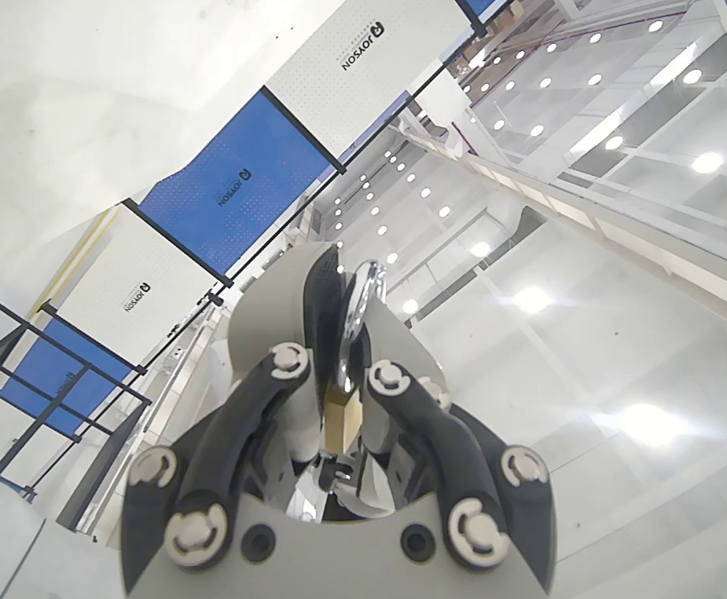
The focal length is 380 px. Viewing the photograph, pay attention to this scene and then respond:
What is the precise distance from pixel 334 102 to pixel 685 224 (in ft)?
24.781

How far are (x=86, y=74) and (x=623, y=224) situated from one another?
28.473 feet

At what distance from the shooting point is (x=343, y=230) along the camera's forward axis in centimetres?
1288.0

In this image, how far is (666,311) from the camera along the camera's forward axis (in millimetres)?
6859

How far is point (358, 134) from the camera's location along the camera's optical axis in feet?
9.576

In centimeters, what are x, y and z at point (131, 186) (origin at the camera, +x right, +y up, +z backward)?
(-26.8, 13.0, -41.1)

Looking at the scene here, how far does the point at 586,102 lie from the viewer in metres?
9.939

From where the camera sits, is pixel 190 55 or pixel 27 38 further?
pixel 190 55

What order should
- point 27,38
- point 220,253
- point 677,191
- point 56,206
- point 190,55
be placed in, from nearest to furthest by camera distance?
point 27,38, point 190,55, point 56,206, point 220,253, point 677,191

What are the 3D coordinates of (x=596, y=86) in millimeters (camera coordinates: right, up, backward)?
(6436, 5847, -10030)

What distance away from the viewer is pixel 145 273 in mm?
3570

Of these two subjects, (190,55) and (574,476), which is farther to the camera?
(574,476)

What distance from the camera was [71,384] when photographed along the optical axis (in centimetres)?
195.5

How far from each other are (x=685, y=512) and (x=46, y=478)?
979.2cm

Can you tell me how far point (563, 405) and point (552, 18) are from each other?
12591 millimetres

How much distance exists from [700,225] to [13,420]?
1174.2 centimetres

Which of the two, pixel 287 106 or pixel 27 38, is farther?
pixel 287 106

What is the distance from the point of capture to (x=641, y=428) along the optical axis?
6382 mm

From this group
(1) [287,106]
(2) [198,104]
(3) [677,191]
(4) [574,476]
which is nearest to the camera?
(2) [198,104]

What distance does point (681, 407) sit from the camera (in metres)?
6.104

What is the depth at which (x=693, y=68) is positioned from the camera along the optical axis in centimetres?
837.0

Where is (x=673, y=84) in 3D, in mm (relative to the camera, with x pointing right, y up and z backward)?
(7529, 5202, -8679)

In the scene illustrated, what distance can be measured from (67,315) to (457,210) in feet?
32.594
